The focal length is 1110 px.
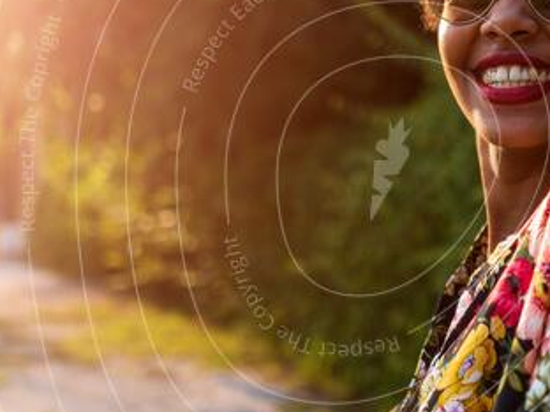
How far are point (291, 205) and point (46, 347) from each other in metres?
2.81

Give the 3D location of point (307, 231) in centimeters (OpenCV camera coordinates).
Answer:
(27, 21, 909)

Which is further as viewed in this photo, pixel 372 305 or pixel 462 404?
pixel 372 305

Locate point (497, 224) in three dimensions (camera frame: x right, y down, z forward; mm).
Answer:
(326, 27, 1609)

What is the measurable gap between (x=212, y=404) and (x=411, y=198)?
2167 millimetres

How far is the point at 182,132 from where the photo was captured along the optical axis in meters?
8.98

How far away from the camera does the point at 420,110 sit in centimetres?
726

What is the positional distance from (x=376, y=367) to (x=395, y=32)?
244 cm

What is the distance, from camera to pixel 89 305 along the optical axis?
45.6 ft

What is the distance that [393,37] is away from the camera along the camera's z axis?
24.0ft

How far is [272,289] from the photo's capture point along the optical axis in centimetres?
934

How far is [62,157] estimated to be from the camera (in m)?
13.3

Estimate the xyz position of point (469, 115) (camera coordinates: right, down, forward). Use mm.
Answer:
(275, -128, 1557)

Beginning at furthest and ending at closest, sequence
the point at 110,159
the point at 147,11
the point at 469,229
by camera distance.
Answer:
the point at 110,159 → the point at 147,11 → the point at 469,229

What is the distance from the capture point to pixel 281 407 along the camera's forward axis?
7990 millimetres

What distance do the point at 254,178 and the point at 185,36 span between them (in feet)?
6.71

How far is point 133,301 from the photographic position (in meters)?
13.6

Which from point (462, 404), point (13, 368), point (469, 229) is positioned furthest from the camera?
point (13, 368)

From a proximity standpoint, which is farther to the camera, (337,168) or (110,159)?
(110,159)

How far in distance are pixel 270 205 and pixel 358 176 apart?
4.66 feet

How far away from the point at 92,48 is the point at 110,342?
387 centimetres

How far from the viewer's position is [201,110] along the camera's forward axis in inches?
343

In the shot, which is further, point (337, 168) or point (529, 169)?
point (337, 168)
